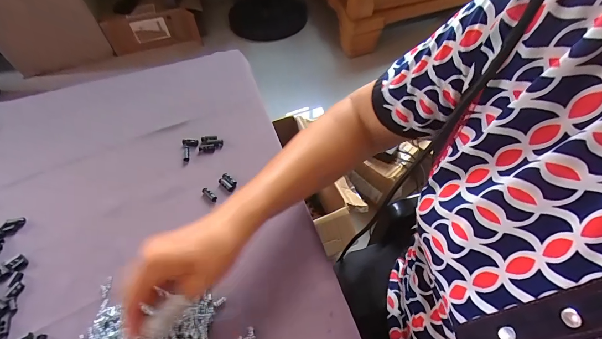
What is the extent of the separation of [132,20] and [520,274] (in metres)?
1.75

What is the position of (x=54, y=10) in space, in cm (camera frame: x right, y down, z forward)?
(-95.5, -61.6, 120.8)

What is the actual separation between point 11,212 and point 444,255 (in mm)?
551

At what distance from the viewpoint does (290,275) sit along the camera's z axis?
0.38 metres

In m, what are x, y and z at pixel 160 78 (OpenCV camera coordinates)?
(-0.296, -0.192, 0.658)

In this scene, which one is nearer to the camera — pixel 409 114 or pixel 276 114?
pixel 409 114

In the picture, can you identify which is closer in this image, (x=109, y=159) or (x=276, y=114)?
(x=109, y=159)

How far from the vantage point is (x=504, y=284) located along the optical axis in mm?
225

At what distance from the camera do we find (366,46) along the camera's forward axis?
1485 mm

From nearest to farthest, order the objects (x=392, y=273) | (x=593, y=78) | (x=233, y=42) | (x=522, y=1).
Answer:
1. (x=593, y=78)
2. (x=522, y=1)
3. (x=392, y=273)
4. (x=233, y=42)

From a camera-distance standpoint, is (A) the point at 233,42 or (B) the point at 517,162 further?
(A) the point at 233,42

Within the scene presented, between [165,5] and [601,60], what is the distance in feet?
5.43

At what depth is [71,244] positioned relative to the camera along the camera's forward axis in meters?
0.41

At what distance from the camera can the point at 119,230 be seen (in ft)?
1.35

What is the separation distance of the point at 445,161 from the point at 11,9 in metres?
1.64

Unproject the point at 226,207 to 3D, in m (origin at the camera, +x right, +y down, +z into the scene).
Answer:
(-0.073, 0.037, 0.307)

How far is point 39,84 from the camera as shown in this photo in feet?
5.12

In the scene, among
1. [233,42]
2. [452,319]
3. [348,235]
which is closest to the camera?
[452,319]

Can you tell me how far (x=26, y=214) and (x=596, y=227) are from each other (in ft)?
2.00

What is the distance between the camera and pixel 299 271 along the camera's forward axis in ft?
1.25

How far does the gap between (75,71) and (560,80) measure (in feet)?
6.26

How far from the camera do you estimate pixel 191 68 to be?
64.8 centimetres

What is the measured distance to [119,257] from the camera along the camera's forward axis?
39.1cm
